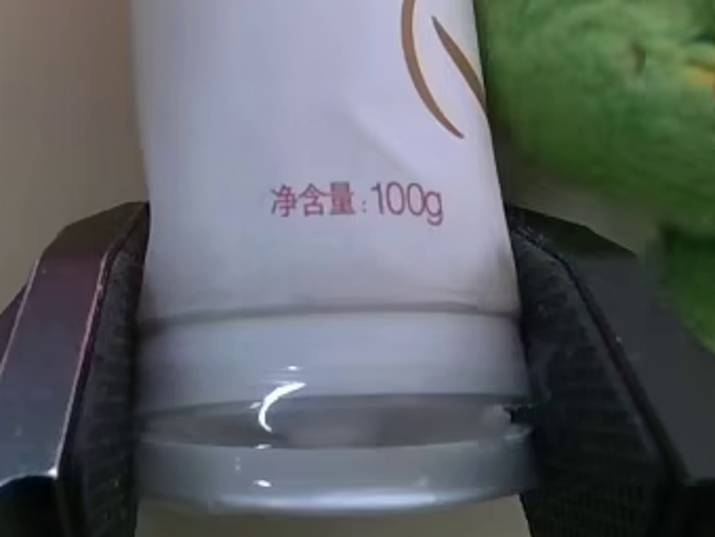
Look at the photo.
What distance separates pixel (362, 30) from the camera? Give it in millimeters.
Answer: about 81 millimeters
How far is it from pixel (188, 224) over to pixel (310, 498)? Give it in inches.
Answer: about 1.1 inches
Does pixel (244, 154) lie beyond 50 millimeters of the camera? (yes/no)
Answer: yes
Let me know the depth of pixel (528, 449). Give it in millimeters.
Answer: about 79 millimeters
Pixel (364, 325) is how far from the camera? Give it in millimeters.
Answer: about 75 millimeters
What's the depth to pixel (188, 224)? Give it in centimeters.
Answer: about 7.7 centimeters
